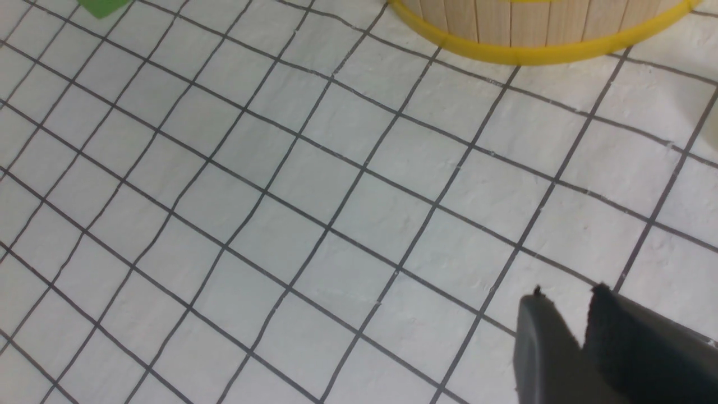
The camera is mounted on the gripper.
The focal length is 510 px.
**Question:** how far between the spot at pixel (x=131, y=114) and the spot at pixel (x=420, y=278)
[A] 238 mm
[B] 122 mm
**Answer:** [A]

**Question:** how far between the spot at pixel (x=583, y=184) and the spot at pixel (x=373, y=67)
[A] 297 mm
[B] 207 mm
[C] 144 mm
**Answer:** [C]

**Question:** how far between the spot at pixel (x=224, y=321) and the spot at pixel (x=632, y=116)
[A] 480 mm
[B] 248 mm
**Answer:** [B]

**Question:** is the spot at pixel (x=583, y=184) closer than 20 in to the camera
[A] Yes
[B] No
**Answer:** [A]

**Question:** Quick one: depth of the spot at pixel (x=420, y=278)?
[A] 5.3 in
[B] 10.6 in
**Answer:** [B]

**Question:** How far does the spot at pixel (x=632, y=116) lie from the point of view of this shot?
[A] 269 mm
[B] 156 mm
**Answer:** [A]

